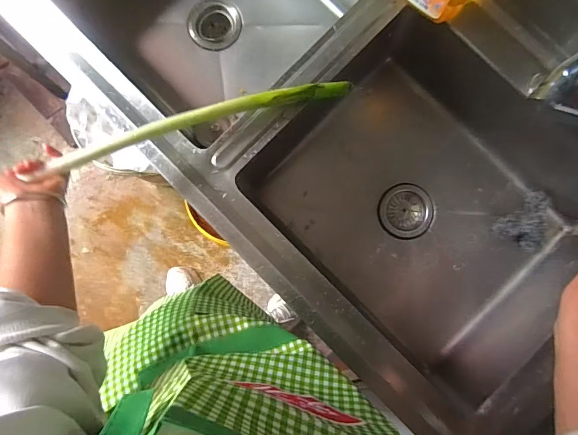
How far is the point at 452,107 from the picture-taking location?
29.71 inches

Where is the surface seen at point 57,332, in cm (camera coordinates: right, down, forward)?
(-19.3, 9.6, 32.0)

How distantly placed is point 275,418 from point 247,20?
31.08 inches

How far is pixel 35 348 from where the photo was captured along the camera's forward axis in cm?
30.6

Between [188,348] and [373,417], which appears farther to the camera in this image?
[188,348]

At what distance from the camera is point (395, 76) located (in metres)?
0.774

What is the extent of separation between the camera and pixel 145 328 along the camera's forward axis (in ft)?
1.604

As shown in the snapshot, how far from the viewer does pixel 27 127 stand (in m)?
1.401

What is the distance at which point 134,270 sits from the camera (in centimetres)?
134.5

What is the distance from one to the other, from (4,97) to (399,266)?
1.446m

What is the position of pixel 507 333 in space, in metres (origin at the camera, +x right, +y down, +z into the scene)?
(0.382, 0.202, 0.672)

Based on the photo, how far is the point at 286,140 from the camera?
0.768 meters

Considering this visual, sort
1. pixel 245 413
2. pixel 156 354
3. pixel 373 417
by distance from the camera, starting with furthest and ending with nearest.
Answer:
pixel 156 354, pixel 373 417, pixel 245 413

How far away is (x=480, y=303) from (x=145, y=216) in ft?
3.529

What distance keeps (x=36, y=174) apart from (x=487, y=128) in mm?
740

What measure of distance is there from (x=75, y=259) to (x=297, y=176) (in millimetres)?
991

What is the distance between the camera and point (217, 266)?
4.354 ft

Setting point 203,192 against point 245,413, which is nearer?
point 245,413

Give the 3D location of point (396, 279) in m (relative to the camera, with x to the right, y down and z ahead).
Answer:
(0.215, 0.125, 0.774)

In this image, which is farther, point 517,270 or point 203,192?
point 517,270

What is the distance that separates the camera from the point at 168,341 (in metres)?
0.463

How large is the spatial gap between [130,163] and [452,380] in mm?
886

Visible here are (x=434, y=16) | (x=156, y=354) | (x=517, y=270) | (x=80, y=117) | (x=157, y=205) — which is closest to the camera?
(x=156, y=354)
